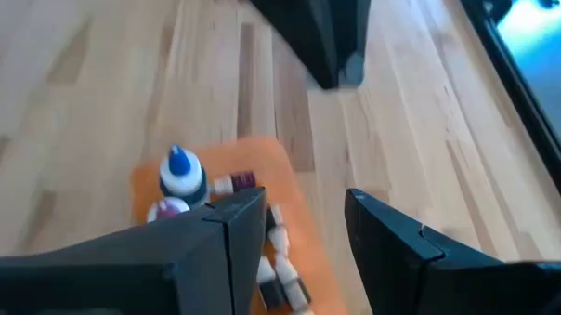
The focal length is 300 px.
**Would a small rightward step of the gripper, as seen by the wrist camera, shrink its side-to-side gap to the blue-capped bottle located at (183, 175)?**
no

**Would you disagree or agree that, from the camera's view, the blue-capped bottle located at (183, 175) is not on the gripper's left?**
disagree

